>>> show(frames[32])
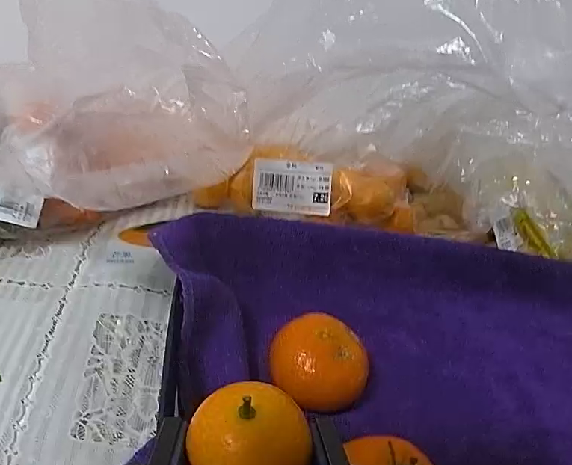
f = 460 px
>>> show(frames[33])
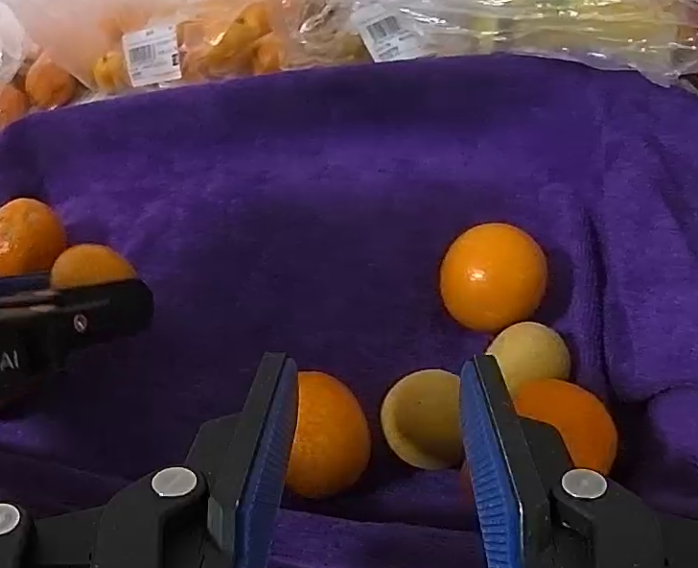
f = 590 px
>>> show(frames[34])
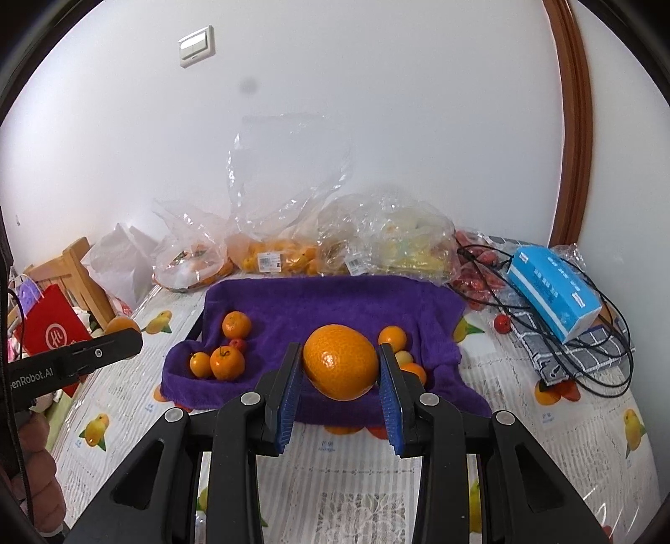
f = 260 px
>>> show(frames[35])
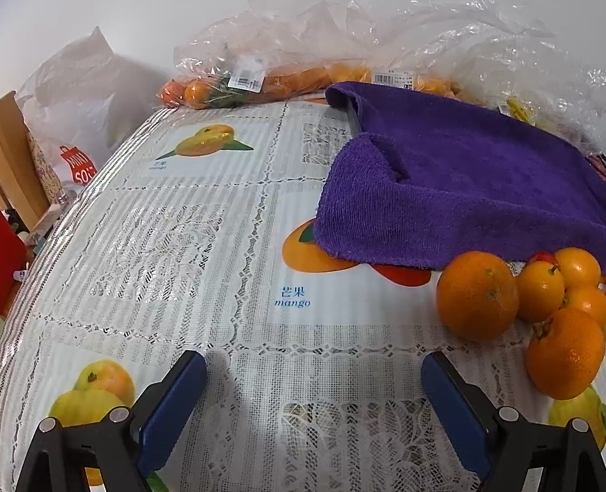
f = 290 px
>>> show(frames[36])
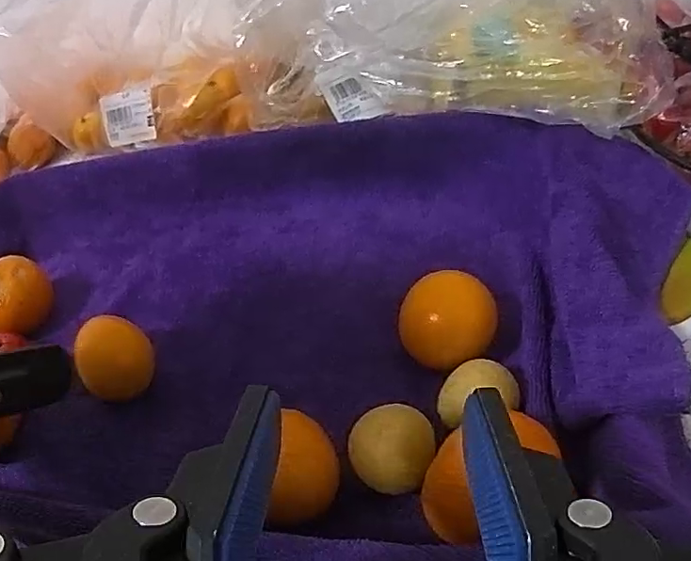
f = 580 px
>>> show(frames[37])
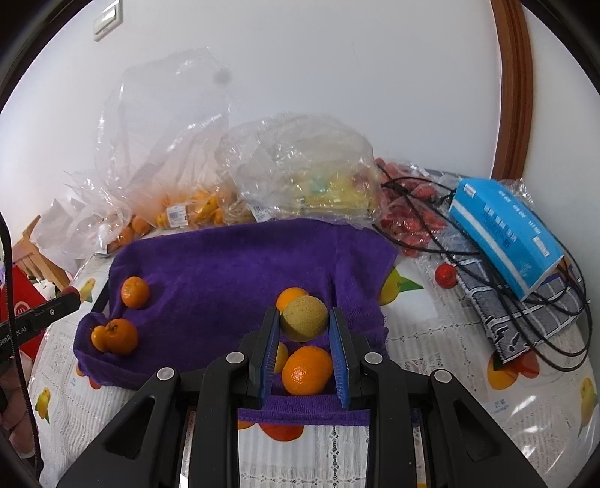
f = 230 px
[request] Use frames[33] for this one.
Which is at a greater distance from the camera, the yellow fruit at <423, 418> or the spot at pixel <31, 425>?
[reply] The spot at pixel <31, 425>.
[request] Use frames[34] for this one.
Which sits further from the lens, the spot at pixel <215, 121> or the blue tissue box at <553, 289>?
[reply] The spot at pixel <215, 121>.
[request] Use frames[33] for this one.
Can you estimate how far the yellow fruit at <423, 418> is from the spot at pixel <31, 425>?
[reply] 6.0 inches.
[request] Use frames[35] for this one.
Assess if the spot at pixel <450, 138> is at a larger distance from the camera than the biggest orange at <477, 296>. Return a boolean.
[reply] True
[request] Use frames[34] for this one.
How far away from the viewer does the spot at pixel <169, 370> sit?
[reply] 10.1 inches.
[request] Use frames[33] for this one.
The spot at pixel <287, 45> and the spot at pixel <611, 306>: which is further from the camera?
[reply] The spot at pixel <287, 45>.
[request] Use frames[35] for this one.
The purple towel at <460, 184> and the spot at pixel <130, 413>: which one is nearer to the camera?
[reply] The spot at pixel <130, 413>.
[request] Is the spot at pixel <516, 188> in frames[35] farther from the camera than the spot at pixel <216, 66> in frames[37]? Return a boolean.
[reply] False
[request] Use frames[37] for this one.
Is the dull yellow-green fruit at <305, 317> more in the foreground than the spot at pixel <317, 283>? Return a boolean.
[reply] True
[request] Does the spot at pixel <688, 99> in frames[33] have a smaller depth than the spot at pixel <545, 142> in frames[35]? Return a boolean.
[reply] True
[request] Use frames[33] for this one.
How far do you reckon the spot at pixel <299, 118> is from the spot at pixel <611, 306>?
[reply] 6.7 inches.
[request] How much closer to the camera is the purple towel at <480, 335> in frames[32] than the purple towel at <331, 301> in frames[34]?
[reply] 5.5 inches.
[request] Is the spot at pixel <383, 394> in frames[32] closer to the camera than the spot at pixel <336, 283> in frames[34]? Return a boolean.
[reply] True
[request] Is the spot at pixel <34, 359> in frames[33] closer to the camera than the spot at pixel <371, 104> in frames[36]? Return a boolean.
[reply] True
